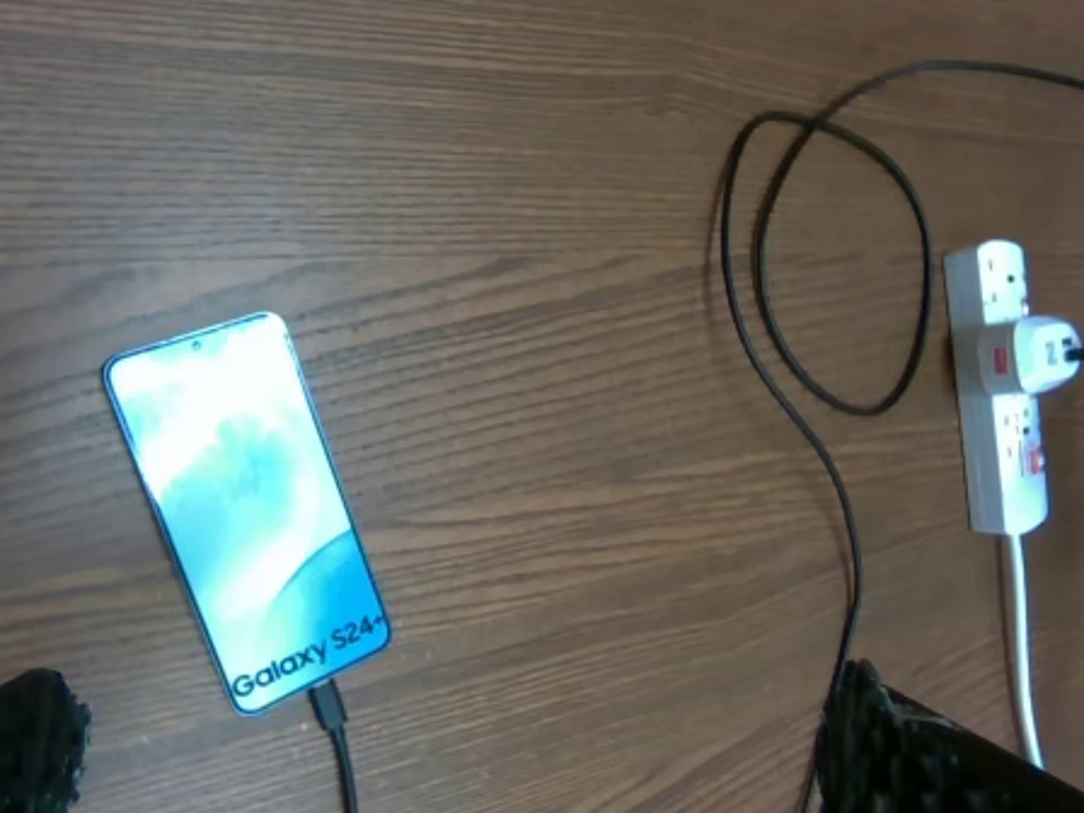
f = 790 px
Can I get the width of the phone? Use m. Return JSON.
Answer:
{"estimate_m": 0.074}
Depth-wise, the power strip or the phone: which comes first? Return JSON.
Answer:
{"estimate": "phone"}
What would a ruler say the phone is, lengthwise? Use m. Return JSON.
Answer:
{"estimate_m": 0.156}
